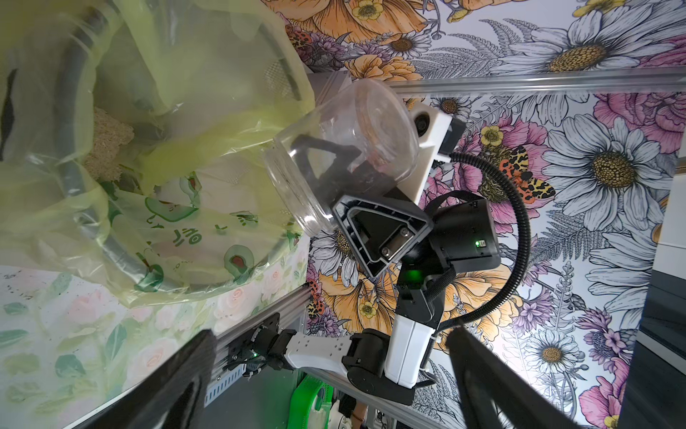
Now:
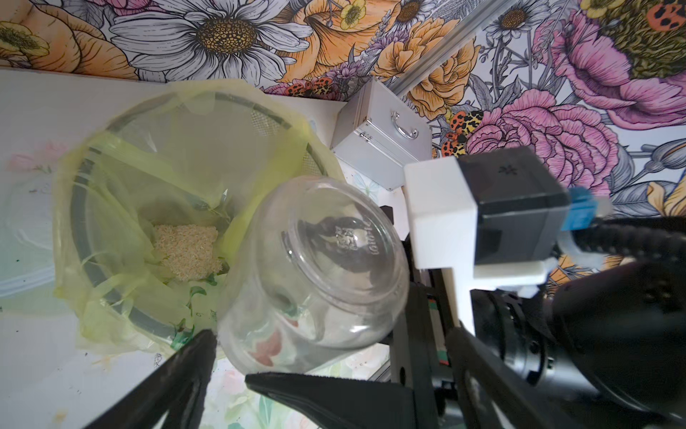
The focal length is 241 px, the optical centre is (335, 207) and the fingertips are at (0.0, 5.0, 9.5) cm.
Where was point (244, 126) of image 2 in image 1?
[257, 67]
